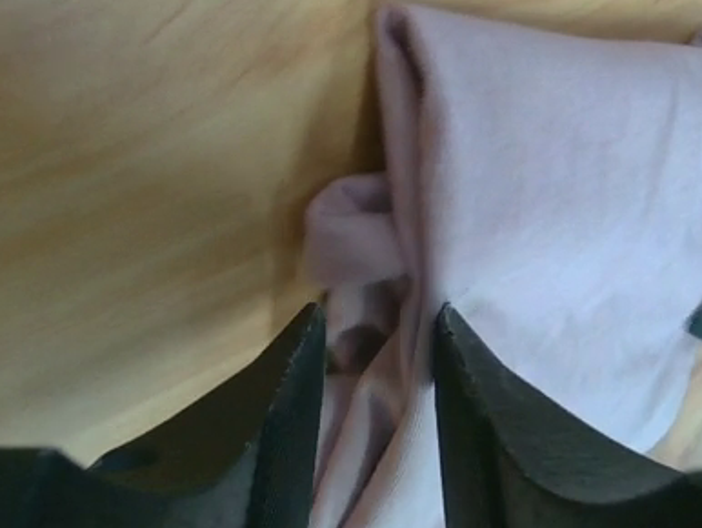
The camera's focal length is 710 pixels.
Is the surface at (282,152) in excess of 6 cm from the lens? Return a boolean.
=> True
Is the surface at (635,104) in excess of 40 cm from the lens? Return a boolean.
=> False
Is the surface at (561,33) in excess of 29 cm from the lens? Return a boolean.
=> False
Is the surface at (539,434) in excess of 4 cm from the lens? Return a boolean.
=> True
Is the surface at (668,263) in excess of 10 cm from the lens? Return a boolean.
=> True
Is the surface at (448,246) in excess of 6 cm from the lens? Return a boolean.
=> True
